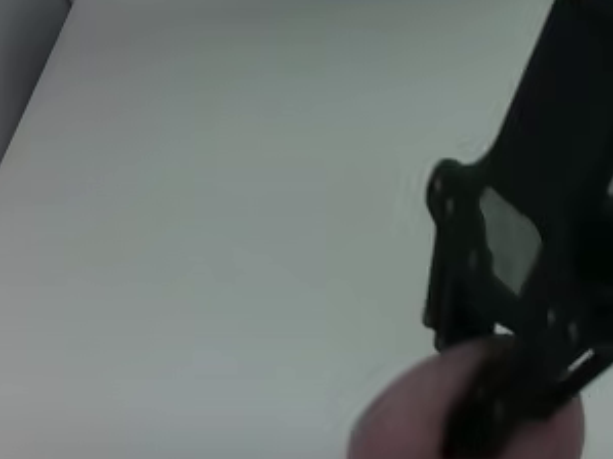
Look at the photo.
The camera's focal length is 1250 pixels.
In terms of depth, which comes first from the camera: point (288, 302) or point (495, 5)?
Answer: point (288, 302)
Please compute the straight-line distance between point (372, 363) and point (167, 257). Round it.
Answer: Best guess: 13 centimetres.
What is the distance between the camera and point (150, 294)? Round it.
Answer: It's about 63 centimetres away.
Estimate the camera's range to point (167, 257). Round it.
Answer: It's about 64 centimetres away.
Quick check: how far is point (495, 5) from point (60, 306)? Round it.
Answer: Somewhere around 30 centimetres.
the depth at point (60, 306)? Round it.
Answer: 63 centimetres, roughly.
